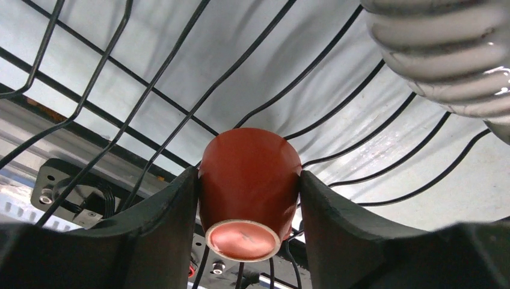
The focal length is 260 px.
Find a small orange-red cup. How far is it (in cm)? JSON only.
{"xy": [249, 180], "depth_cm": 11.9}
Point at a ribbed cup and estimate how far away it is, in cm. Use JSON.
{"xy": [445, 54], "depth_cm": 6.2}
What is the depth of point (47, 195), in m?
0.230
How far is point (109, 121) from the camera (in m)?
0.182
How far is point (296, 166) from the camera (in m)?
0.137
